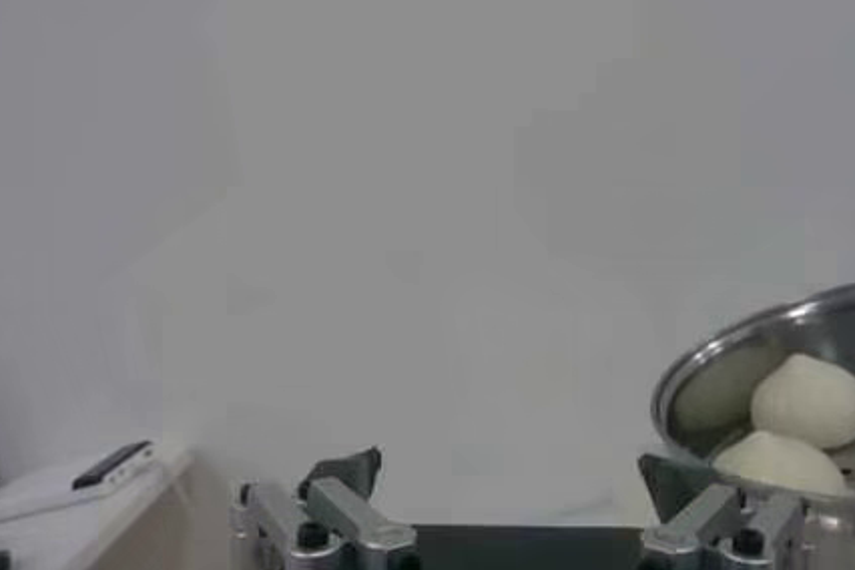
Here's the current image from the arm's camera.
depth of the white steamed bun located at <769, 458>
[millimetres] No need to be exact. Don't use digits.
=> Three hundred sixty-two millimetres
